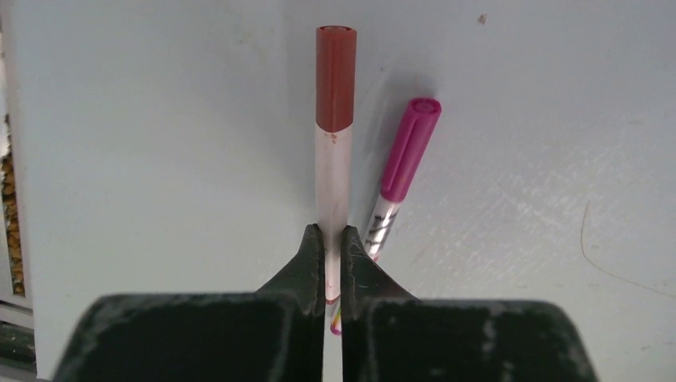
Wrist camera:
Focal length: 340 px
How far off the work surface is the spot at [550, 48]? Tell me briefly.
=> Measured up from the work surface, the spot at [550, 48] is at 0 mm.
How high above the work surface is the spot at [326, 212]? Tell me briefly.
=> Measured up from the work surface, the spot at [326, 212] is at 21 mm.
